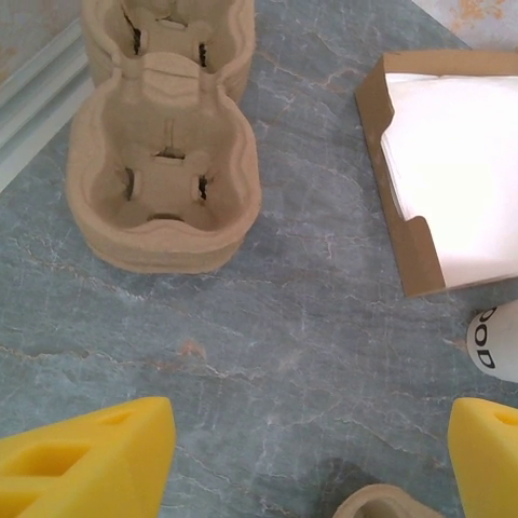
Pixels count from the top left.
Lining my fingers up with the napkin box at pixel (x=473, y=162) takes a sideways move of 15.1 cm to the right.
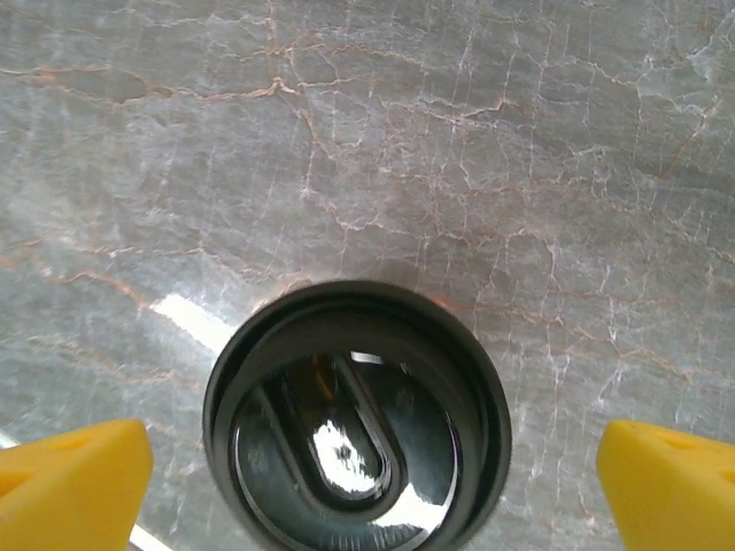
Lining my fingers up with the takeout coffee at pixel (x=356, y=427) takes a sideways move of 0.4 cm to the left.
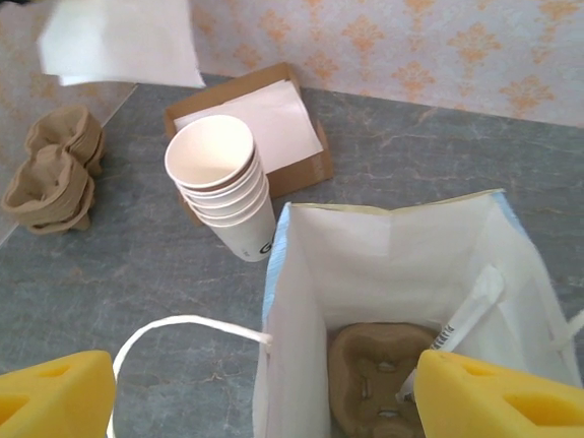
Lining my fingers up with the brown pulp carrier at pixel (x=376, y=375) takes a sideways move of 11.3 cm to the right.
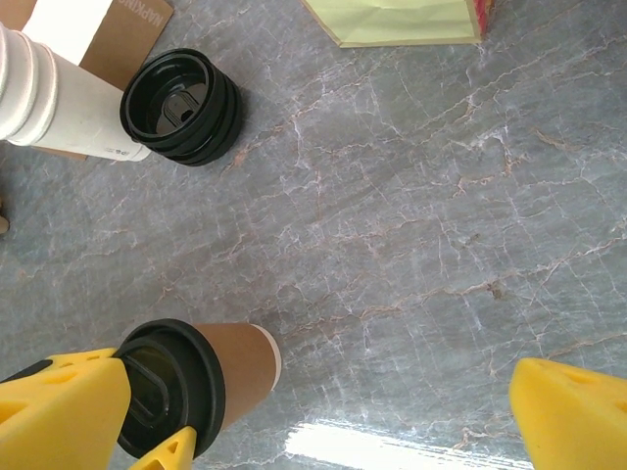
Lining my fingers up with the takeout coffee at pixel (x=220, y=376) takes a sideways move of 5.9 cm to the left.
